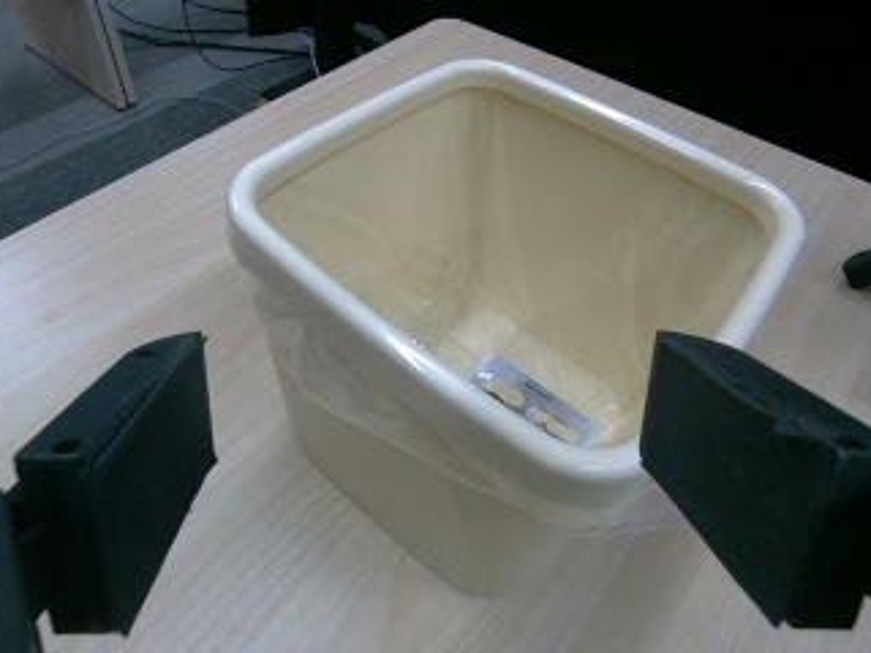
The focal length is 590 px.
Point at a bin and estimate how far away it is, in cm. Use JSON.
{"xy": [483, 229], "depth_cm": 32.0}
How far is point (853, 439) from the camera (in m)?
0.063
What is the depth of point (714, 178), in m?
0.221
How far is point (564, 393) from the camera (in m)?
0.319
